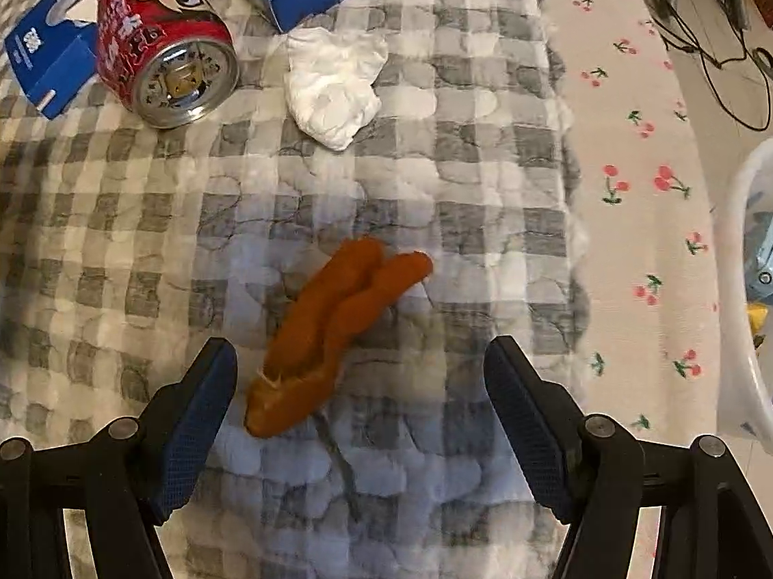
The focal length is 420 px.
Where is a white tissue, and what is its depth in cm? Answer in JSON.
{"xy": [334, 67], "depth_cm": 14.5}
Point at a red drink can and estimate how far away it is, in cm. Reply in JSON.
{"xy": [167, 57], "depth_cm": 13.3}
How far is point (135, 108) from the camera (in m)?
0.143
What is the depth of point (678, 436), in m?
0.111
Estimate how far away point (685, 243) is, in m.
0.132
